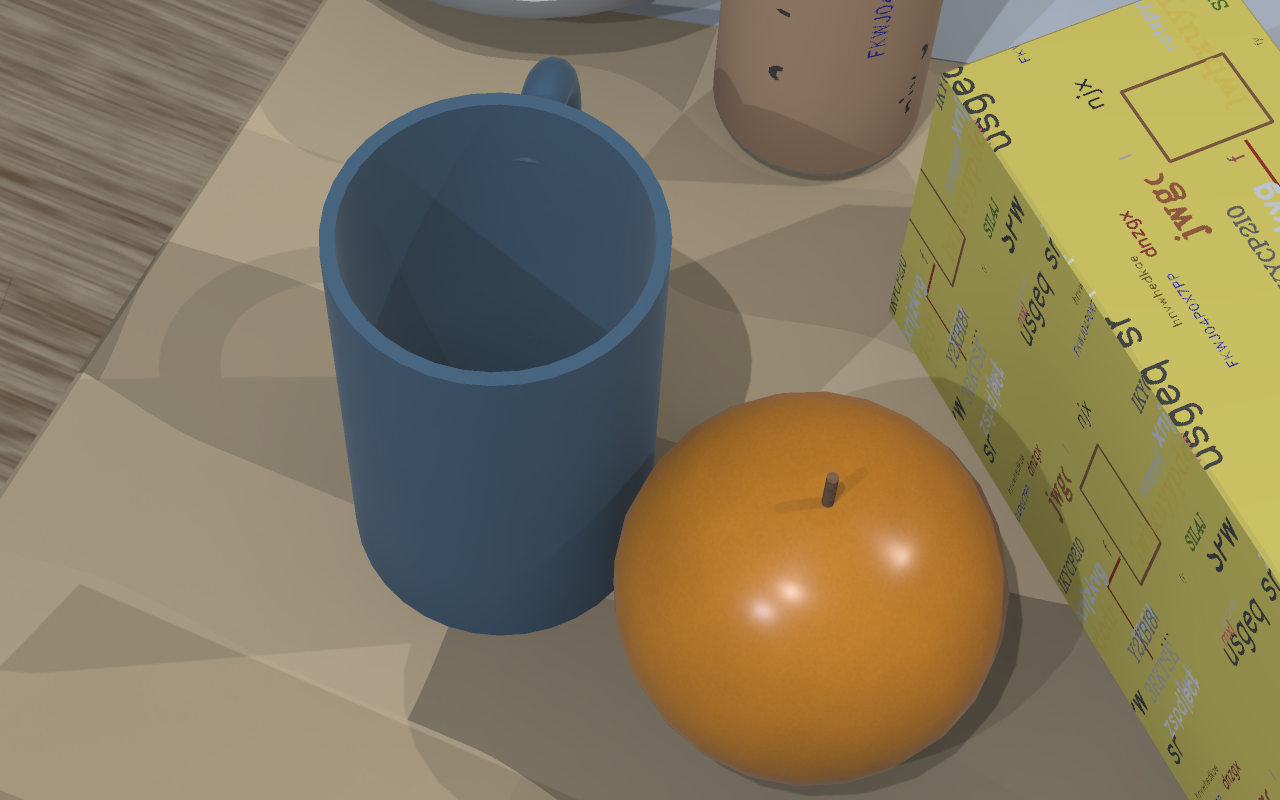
Operator: Camera-to-point column 818, row 204 range in centimetres?
Robot: Roughly 62.4 cm.
Operator: Camera-to-mug near column 497, row 287 range in centimetres?
Robot: Roughly 55.7 cm.
Operator: Camera-to-point column 1013, row 154 range in centimetres?
Robot: Roughly 51.6 cm.
Operator: Camera-to-point column 739, row 87 range in centimetres?
Robot: Roughly 60.9 cm.
Operator: Camera-to-point column 1185, row 444 range in centimetres?
Robot: Roughly 48.4 cm.
Operator: Camera-to-point column 1005, row 661 range in centimetres?
Robot: Roughly 56.2 cm.
Operator: Where along the depth axis is point column 1012, row 635, counting from the camera in centimetres?
Robot: It's 56.6 cm away.
Operator: How far does the camera sit from point column 397, row 336 in centimetres?
Robot: About 55.4 cm from the camera.
